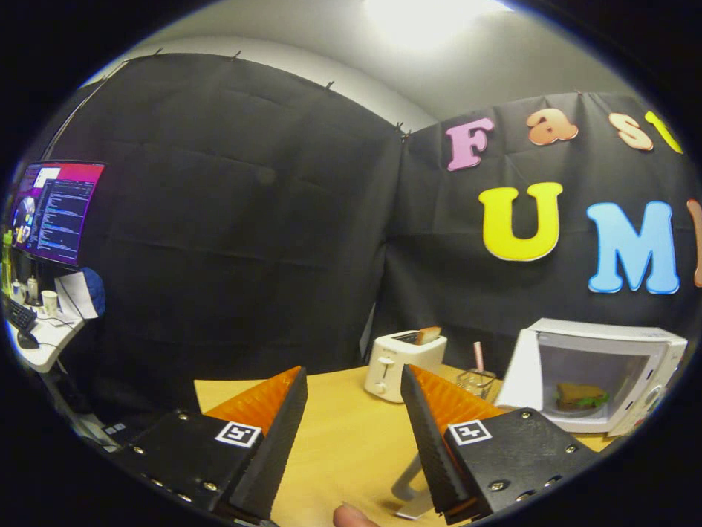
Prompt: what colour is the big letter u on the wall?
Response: yellow

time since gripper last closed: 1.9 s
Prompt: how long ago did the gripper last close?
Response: 1.9 s

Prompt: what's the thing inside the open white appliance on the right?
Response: a sandwich

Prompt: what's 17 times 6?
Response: 102

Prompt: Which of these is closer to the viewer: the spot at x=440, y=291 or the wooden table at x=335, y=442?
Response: wooden table at x=335, y=442

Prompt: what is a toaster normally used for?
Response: it's used for browning slices of bread.

